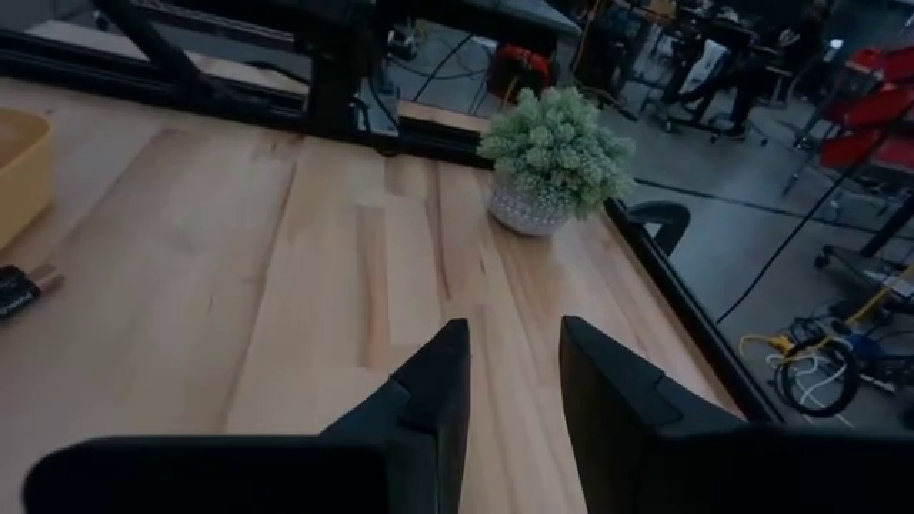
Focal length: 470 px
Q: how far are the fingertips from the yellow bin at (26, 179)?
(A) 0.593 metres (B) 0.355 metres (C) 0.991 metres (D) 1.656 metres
B
